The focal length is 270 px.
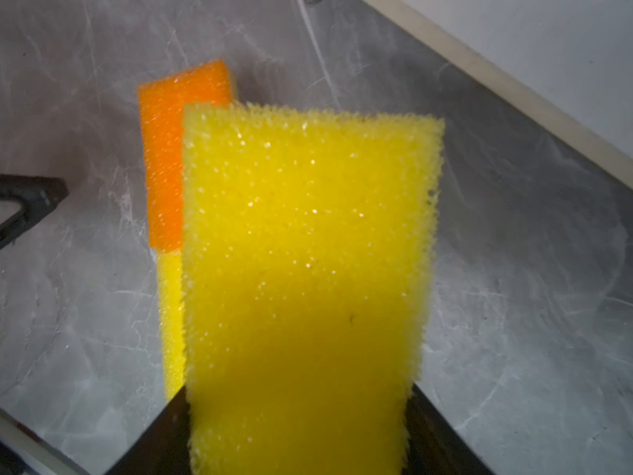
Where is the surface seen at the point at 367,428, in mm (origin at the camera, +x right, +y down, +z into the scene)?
(14, 51, 79)

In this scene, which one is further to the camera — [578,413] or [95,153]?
[95,153]

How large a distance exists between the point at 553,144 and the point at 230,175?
0.258 metres

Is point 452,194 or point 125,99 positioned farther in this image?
point 125,99

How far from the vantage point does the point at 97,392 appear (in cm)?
24.6

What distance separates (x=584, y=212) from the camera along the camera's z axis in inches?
8.30

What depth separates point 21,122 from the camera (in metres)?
0.263

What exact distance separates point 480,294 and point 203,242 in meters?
0.219

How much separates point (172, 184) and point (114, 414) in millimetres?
219

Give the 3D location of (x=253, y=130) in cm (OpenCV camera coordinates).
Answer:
(-1.7, -2.6, 6.9)

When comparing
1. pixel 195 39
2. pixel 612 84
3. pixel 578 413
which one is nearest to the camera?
pixel 612 84

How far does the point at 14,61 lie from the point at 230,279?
16.05 inches

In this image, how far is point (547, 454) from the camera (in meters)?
0.209

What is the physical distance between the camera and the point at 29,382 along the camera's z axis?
10.00 inches

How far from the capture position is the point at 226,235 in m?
0.070

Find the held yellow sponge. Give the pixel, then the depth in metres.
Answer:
(307,254), 0.072 metres

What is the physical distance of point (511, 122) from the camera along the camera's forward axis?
8.56 inches

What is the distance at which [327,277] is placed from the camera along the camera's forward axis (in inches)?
2.88
